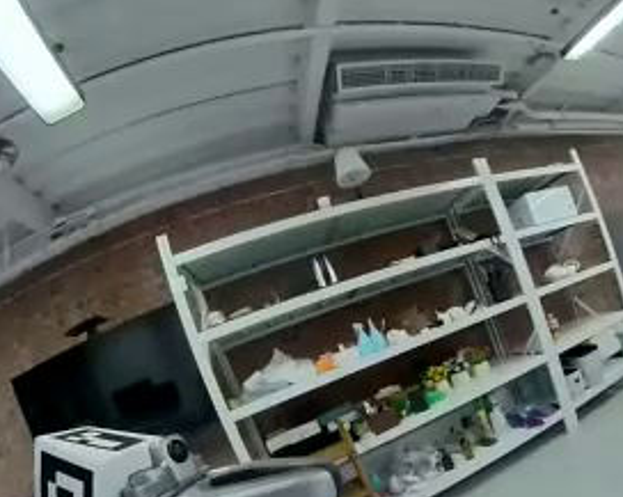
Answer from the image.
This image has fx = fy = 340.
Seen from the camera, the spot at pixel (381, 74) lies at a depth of 227 cm.
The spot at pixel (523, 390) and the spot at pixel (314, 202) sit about 225 cm from each other.
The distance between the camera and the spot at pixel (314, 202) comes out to 281 cm.
